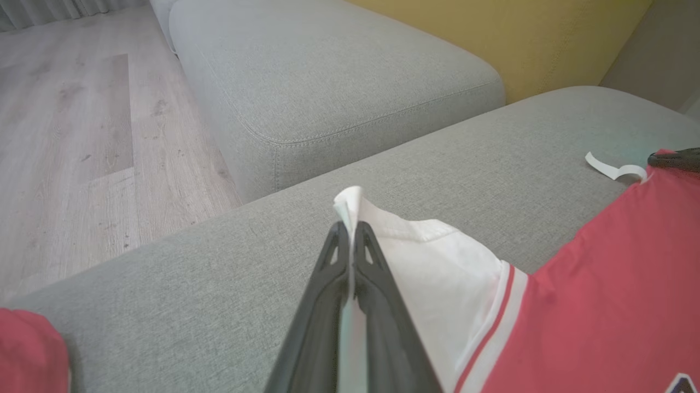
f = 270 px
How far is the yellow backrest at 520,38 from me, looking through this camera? Approx. 0.543 m
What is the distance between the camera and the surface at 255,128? Approx. 0.409 m
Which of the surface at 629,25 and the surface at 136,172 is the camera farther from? The surface at 136,172
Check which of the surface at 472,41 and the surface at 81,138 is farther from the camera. The surface at 81,138
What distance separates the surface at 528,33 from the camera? Approx. 0.528 m
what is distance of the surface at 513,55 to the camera Approx. 0.567 m
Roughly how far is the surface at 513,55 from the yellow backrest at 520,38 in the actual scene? Approx. 0.034 m
